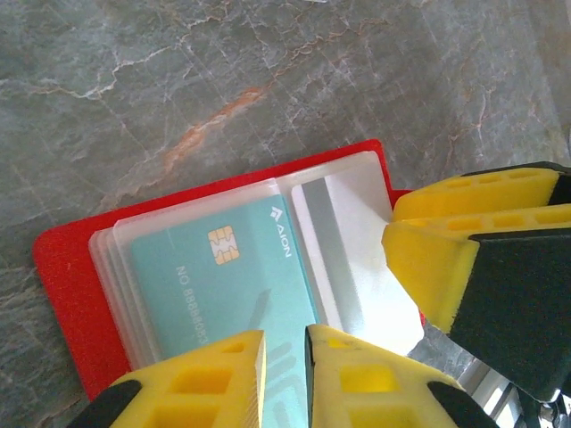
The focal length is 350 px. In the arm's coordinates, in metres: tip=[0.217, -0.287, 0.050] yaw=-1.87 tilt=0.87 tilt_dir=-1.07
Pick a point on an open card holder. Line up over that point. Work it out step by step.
Open card holder: at (62, 267)
Going straight down, the gripper lands at: (239, 331)
Error right in the image: about -0.048 m
Error up in the image: about 0.021 m
Image right, in the arm's axes = (cos(yaw), sin(yaw)) = (cos(-1.87), sin(-1.87)) = (-0.295, -0.956)
Image up, in the arm's axes = (-sin(yaw), cos(yaw)) = (0.956, -0.295)
Move = error right * image right + error up * image up = -0.048 * (-0.295, -0.956) + 0.021 * (0.956, -0.295) = (0.034, 0.040) m
Goal = tip + move = (0.217, -0.287) + (0.034, 0.040) = (0.251, -0.247) m
Distance to move = sqrt(0.034^2 + 0.040^2) = 0.052 m
Lined up already (within 0.02 m)? 0.052 >= 0.02, so no
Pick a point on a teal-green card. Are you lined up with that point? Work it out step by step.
Teal-green card: at (214, 285)
Going straight down, the gripper lands at: (239, 331)
Error right in the image: about -0.009 m
Error up in the image: about 0.014 m
Image right, in the arm's axes = (cos(yaw), sin(yaw)) = (cos(-1.87), sin(-1.87)) = (-0.295, -0.956)
Image up, in the arm's axes = (-sin(yaw), cos(yaw)) = (0.956, -0.295)
Move = error right * image right + error up * image up = -0.009 * (-0.295, -0.956) + 0.014 * (0.956, -0.295) = (0.016, 0.004) m
Goal = tip + move = (0.217, -0.287) + (0.016, 0.004) = (0.233, -0.283) m
Distance to move = sqrt(0.016^2 + 0.004^2) = 0.016 m
Lined up (within 0.02 m)? 0.016 < 0.02, so yes
